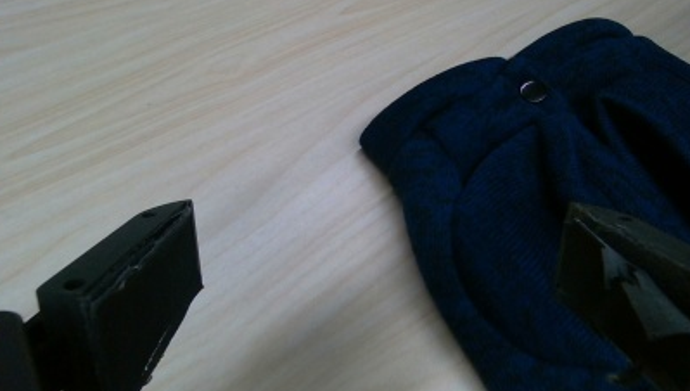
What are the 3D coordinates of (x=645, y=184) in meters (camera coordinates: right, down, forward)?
(0.125, -0.005, 0.155)

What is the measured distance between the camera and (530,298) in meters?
0.132

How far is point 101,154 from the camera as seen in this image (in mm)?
167

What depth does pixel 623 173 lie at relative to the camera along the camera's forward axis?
15.5cm

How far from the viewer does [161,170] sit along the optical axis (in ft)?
0.545

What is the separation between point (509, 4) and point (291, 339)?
9.53 inches

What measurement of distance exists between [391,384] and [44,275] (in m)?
0.137

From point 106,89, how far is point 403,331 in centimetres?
17.9

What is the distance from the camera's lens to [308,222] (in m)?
0.162

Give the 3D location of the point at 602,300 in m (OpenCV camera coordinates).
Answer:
(0.052, 0.021, 0.076)

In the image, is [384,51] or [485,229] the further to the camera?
[384,51]

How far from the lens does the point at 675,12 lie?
253 mm

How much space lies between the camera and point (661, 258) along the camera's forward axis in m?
0.064

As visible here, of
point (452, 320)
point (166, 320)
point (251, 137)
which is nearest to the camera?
point (166, 320)

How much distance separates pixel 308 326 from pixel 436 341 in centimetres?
5.0

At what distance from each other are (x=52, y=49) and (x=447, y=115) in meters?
0.201

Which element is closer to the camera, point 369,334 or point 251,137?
point 369,334

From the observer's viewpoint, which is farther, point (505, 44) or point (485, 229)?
point (505, 44)

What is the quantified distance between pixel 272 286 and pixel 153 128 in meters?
0.095

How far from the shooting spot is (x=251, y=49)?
20.4 centimetres

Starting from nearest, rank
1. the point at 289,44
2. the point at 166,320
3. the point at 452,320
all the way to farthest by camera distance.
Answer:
the point at 166,320
the point at 452,320
the point at 289,44

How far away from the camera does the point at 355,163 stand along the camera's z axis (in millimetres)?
177

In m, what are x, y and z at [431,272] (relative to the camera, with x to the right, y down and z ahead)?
(0.033, 0.029, 0.143)
